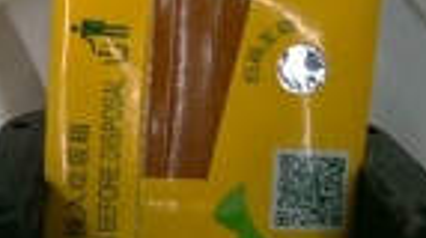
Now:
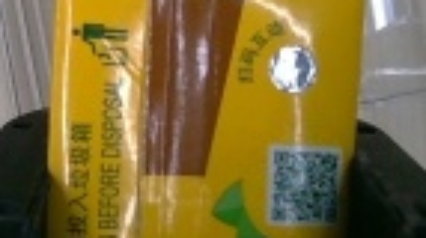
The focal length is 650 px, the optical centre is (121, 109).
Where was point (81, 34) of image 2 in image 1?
moved
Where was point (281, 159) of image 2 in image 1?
moved
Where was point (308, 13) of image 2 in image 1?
moved
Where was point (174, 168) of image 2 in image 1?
moved
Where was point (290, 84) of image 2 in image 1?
moved
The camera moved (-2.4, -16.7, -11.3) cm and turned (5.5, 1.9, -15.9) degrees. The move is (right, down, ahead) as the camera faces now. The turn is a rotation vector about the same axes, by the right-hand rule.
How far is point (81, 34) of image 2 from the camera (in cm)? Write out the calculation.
Match in image 1: it moved, so can't triangulate
Depth ≈ 8.3 cm
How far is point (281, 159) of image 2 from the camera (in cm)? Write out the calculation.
Match in image 1: it moved, so can't triangulate
Depth ≈ 8.2 cm
